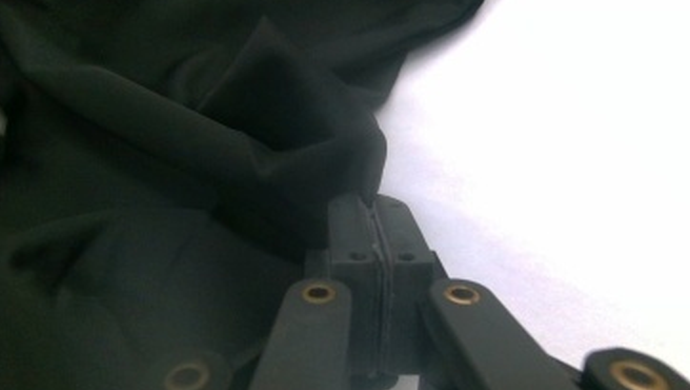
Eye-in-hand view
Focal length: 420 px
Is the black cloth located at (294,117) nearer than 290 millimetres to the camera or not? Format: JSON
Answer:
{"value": true}
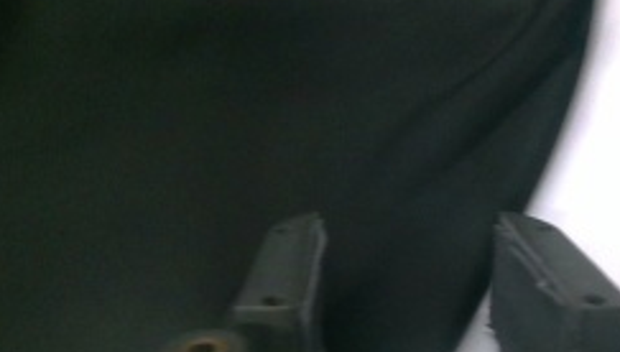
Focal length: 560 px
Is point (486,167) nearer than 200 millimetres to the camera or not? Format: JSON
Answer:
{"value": true}
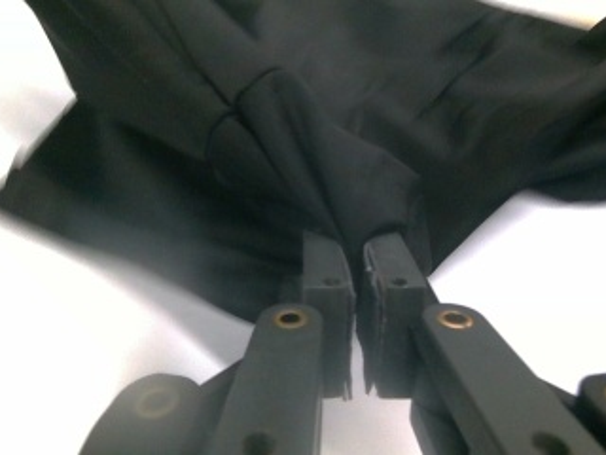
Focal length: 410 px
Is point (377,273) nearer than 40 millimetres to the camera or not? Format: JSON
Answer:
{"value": false}
